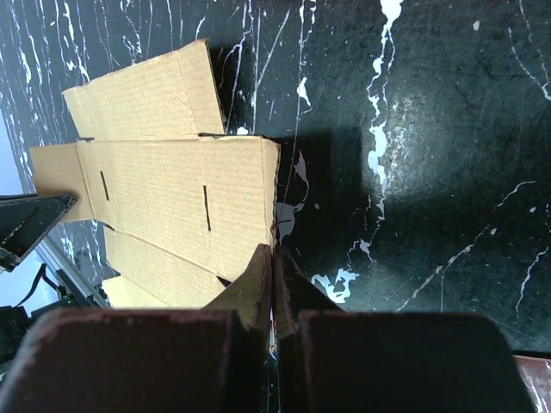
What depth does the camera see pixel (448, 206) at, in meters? 0.115
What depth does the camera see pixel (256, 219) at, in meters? 0.177
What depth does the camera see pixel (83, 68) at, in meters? 0.296
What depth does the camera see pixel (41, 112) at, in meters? 0.425
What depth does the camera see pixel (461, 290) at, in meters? 0.120
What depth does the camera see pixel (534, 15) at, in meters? 0.087
